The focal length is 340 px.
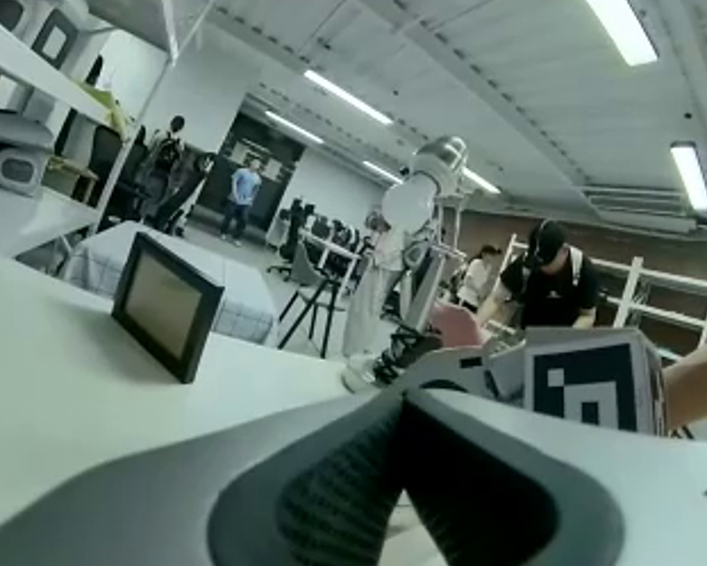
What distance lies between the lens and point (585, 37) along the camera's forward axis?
64.74 inches

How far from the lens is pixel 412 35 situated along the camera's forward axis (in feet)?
7.54

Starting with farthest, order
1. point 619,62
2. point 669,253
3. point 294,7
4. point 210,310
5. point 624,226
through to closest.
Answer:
point 624,226, point 669,253, point 294,7, point 619,62, point 210,310

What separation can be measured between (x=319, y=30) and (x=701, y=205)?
424.8cm

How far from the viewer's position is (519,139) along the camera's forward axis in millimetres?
3465

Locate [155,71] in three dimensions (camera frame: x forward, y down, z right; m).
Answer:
(3.614, -2.566, -2.630)

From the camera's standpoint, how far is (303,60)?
144.86 inches

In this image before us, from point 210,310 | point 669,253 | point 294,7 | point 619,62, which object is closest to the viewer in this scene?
point 210,310

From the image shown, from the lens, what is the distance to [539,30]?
1802 mm

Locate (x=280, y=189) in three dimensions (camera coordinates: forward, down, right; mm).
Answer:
(4577, -1255, -1019)

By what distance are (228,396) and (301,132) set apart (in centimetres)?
454.4

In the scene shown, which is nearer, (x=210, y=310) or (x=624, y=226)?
(x=210, y=310)

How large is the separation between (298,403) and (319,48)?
13.292 ft

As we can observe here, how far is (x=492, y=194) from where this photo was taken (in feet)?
14.45

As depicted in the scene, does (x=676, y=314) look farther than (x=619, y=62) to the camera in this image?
Yes

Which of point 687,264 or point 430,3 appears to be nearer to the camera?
point 430,3

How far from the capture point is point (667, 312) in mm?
3004

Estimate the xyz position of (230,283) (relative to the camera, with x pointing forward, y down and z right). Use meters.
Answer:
(1.210, 0.007, -0.434)

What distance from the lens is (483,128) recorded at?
11.932 feet

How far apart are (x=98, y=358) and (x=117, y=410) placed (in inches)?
3.04

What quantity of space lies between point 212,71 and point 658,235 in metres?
6.24

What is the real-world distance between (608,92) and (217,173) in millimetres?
4690

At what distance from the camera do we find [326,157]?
14.427ft
